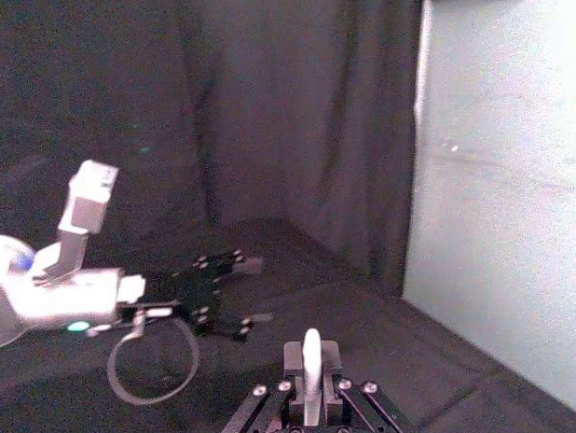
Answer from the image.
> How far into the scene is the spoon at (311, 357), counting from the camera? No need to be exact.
14 cm.
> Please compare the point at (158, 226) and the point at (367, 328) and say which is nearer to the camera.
The point at (367, 328).
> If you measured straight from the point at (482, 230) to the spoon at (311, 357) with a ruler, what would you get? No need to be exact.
74 cm.
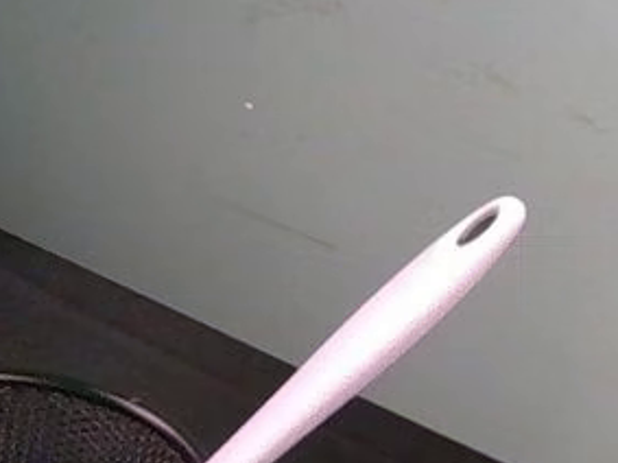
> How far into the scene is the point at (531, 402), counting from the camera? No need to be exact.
74 cm.
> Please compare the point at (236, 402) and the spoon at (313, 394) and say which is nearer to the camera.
The spoon at (313, 394).
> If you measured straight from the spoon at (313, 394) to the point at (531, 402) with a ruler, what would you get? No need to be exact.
61 cm.
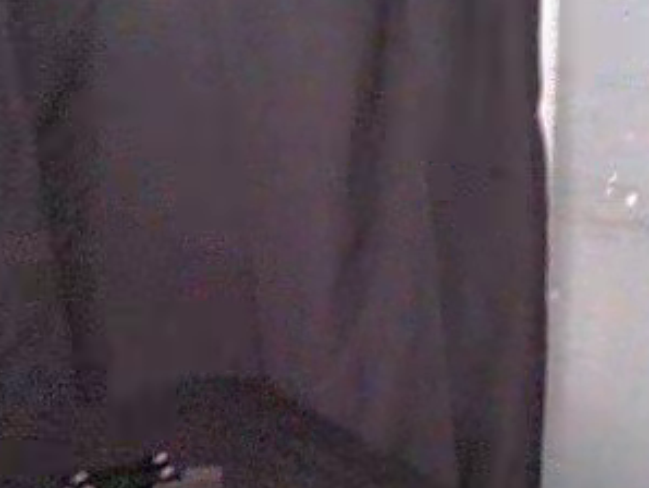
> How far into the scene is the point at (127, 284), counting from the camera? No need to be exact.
86 cm.
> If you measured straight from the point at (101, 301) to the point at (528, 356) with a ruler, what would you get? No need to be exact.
45 cm.
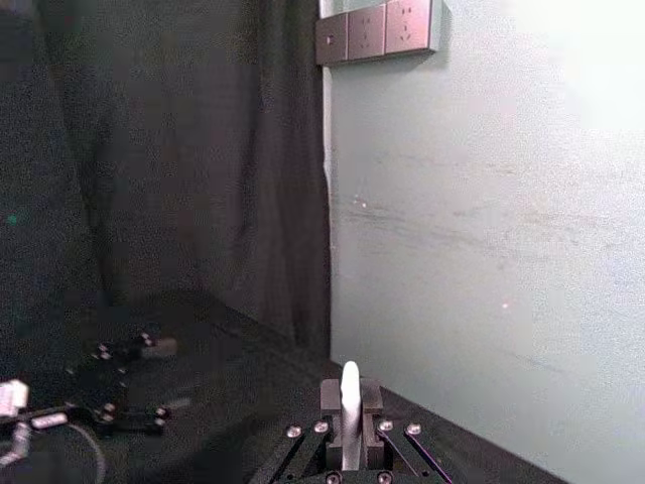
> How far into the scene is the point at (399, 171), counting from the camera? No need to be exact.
81 cm.
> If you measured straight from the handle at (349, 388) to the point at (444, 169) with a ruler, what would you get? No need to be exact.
66 cm.
